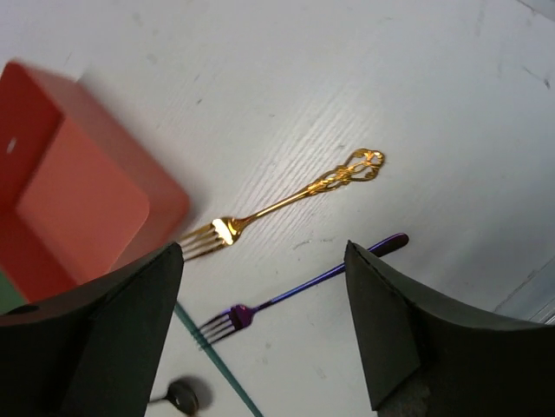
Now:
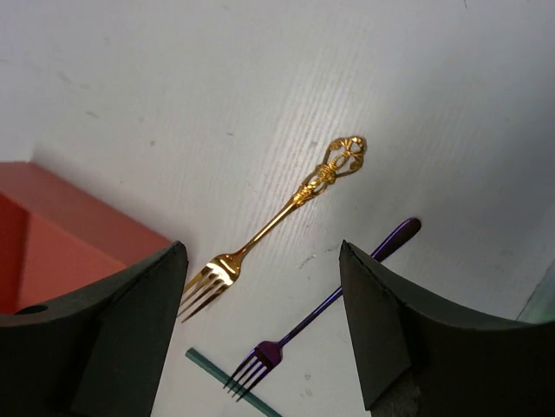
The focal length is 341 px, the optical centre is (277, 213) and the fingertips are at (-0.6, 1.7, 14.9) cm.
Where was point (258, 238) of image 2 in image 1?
[266, 212]
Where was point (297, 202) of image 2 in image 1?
[310, 192]
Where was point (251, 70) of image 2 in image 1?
[309, 68]
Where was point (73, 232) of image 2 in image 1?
[110, 152]
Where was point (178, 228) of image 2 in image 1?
[196, 181]
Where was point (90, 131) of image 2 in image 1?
[144, 73]
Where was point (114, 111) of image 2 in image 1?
[173, 62]
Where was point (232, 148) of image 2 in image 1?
[269, 128]
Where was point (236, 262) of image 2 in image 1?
[239, 227]
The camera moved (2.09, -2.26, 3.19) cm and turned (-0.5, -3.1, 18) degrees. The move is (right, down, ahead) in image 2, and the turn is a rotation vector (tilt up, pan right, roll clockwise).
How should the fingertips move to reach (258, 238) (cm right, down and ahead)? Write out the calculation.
Match in image 1: (266, 212)
Lens distortion: small
Corrected for the turn = (266, 212) rotated by (0.5, 3.1, -18) degrees = (284, 210)
Disparity in y = 210 - 238 = -28 px
Pixels from centre = 210 - 213 = -3 px
Depth = (focal length × move down - pixels from centre × move ahead) / disparity = (341 × (-2.26) - (-3) × 3.19) / (-28) = (-770.66 - (-9.57)) / (-28) = -761.09 / (-28) = 27.2 cm
Right of the camera = (x - centre x) × depth / focal length = (258 - 277) × 27.2 / 341 = -1.5 cm
Down from the camera = (y - centre y) × depth / focal length = (238 - 213) × 27.2 / 341 = 2.0 cm
Offset = (right, down, depth) - fingertips = (-1.5, 2.0, 27.2) - (-0.6, 1.7, 14.9) = (-0.9, 0.3, 12.3) cm
Between the fingers? no
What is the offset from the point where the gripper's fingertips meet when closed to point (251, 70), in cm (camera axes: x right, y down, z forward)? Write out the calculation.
Match in image 1: (309, 68)
Lens distortion: small
Corrected for the turn = (309, 68) rotated by (0.5, 3.1, -18) degrees = (280, 58)
Disparity in x = 280 - 251 = 29 px
Pixels from centre = 280 - 277 = 3 px
Depth = (focal length × move right - pixels from centre × move ahead) / disparity = (341 × 2.09 - 3 × 3.19) / 29 = (712.69 - 9.57) / 29 = 703.12 / 29 = 24.2 cm
Right of the camera = (x - centre x) × depth / focal length = (251 - 277) × 24.2 / 341 = -1.8 cm
Down from the camera = (y - centre y) × depth / focal length = (70 - 213) × 24.2 / 341 = -10.1 cm
Offset = (right, down, depth) - fingertips = (-1.8, -10.1, 24.2) - (-0.6, 1.7, 14.9) = (-1.2, -11.8, 9.3) cm
Between the fingers? no
